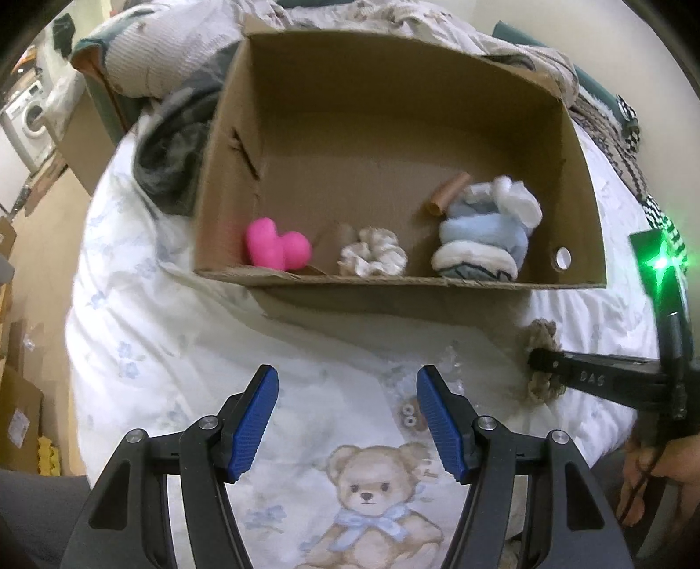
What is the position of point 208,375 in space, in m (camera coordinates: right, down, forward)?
(-0.098, 0.063, 0.162)

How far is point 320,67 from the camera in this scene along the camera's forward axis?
0.17 m

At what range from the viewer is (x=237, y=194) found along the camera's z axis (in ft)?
0.54

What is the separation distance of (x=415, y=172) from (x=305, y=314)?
0.533ft

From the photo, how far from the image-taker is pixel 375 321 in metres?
0.20

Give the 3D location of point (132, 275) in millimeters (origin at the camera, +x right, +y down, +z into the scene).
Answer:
(-190, -11, 180)

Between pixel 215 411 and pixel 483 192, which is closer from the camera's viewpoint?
pixel 215 411

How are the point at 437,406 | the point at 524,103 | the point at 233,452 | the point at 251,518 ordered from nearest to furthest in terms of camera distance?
the point at 233,452 < the point at 437,406 < the point at 251,518 < the point at 524,103

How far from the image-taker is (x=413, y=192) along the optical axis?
0.23 metres

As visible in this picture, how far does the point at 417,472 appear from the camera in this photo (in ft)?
0.50

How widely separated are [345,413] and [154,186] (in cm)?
25.3

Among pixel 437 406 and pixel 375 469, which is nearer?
pixel 437 406

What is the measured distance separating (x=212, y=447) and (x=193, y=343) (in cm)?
13.1

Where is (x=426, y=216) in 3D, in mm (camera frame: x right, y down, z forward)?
(67, -60, 227)

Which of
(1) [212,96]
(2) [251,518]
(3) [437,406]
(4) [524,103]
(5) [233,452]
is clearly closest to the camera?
(5) [233,452]

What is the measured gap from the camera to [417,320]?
0.20m

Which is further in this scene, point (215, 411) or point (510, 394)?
point (510, 394)

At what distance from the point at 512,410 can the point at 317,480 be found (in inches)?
6.35

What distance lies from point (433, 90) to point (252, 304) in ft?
0.80

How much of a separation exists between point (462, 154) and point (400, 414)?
0.823 ft

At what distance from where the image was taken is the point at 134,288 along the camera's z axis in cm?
17.6

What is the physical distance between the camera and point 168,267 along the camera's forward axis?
0.19 meters

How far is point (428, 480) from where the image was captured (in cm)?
14.9
